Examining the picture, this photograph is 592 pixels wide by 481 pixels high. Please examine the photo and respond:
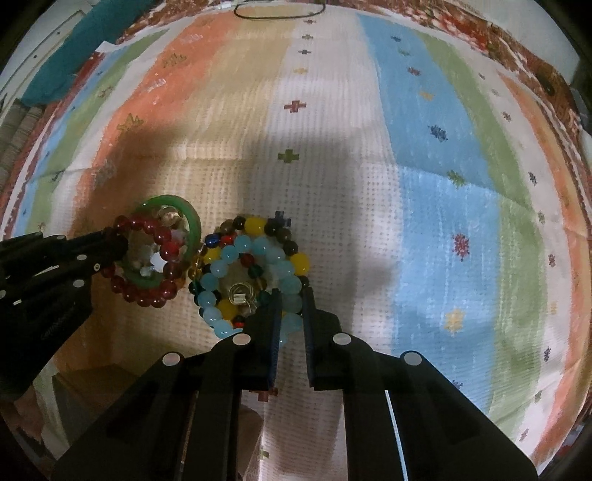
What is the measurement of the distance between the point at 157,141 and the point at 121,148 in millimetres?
51

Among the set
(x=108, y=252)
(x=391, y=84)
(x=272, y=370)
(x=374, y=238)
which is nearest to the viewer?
(x=272, y=370)

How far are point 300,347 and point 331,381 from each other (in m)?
0.068

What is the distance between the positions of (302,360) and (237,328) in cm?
4.5

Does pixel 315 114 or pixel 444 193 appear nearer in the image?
pixel 444 193

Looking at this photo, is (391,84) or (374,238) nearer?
(374,238)

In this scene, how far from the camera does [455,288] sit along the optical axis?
137mm

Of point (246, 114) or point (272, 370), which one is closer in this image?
point (272, 370)

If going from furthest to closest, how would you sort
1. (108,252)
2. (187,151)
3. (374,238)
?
(187,151), (374,238), (108,252)

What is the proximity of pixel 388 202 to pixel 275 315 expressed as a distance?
111 millimetres

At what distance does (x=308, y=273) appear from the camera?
0.142m

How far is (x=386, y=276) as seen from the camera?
140 millimetres

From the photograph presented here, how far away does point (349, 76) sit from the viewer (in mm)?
191

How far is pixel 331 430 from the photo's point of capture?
11.2cm

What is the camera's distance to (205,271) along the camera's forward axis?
0.141 m

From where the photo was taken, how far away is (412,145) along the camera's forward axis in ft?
0.543

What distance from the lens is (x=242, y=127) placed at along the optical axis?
0.173 m

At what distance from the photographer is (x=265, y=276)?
0.470 feet

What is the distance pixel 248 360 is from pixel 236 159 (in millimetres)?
144

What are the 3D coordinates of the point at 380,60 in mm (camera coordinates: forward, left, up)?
(203, -107, 228)

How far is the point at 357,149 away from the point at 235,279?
13.2cm

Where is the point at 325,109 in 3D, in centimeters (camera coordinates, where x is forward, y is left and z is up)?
(17.6, -2.7, 11.8)

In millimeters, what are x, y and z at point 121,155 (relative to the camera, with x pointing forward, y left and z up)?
(170, 179, 88)
